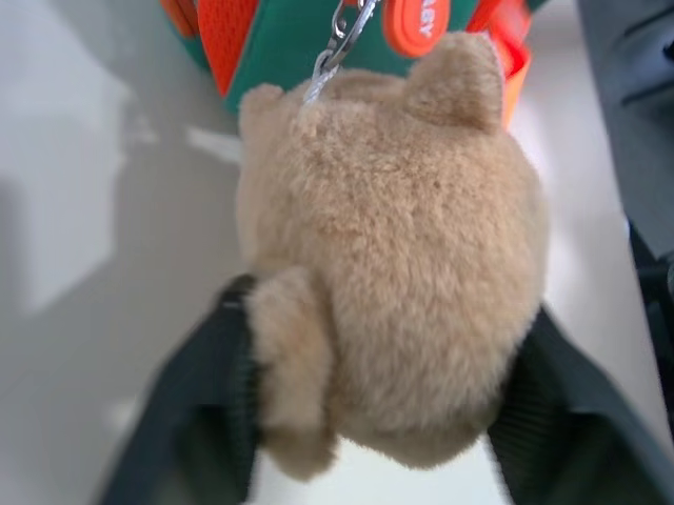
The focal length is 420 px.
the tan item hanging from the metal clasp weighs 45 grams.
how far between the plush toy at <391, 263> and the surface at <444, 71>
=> Straight line: 3.6 cm.
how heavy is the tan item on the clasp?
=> it weighs 45 grams.
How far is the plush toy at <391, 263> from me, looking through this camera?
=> I'd estimate 6.6 cm.
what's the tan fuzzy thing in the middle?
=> a plush toy
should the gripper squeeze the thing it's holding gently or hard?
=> gently
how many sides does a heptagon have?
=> seven sides
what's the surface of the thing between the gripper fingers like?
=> short, soft fur
